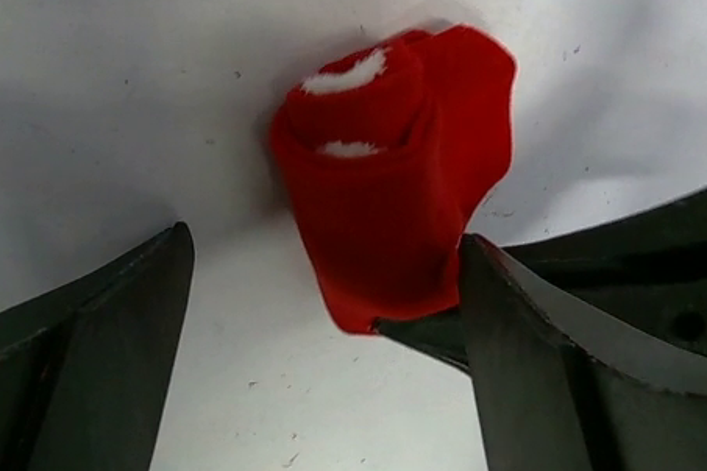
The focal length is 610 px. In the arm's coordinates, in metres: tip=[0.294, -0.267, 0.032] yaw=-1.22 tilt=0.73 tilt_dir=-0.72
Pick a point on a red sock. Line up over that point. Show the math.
Red sock: pixel (389, 159)
Going straight down, the gripper lands at: (306, 228)
Gap right in the image ≈ 0.016 m
Gap up in the image ≈ 0.021 m
Image right, in the arm's axes = (cos(yaw), sin(yaw)) = (cos(-1.22), sin(-1.22)) = (0.344, -0.939)
Image up, in the arm's axes = (-sin(yaw), cos(yaw)) = (0.939, 0.344)
Move = gap right * image right + gap up * image up = 0.016 * (0.344, -0.939) + 0.021 * (0.939, 0.344) = (0.025, -0.008) m
New position = tip + move = (0.294, -0.267) + (0.025, -0.008) = (0.319, -0.275) m
Distance to move = sqrt(0.025^2 + (-0.008)^2) = 0.026 m
Lined up before moving (within 0.02 m)? 0.026 >= 0.02, so no
